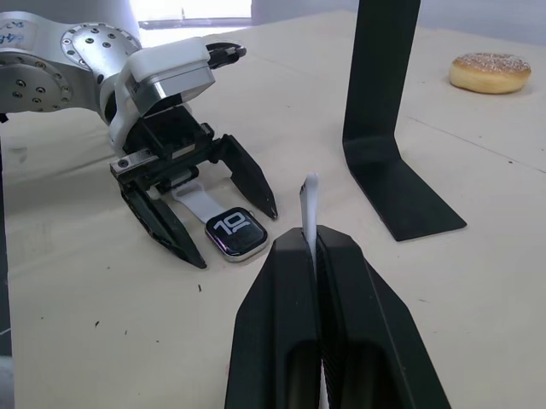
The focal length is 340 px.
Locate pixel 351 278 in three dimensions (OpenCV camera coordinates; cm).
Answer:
(1.6, 1.5, 6.8)

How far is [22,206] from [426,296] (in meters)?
0.313

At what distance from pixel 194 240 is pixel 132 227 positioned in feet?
0.168

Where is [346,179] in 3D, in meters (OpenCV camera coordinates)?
(0.064, -0.020, 0.289)

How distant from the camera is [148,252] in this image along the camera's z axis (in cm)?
23.0

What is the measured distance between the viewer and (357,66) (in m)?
0.263

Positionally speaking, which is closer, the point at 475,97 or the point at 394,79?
the point at 394,79

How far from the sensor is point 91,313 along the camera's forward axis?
0.195 metres

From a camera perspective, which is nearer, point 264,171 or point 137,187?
point 137,187

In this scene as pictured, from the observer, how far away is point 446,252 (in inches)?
8.67

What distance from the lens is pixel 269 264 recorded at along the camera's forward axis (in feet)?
0.250

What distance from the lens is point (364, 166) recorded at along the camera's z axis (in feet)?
0.980

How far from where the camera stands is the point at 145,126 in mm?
229

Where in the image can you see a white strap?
(309, 204)

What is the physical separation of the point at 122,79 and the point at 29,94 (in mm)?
105

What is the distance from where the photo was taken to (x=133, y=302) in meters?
0.199

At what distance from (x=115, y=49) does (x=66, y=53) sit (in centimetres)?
3.3

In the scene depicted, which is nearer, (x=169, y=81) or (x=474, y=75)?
(x=169, y=81)
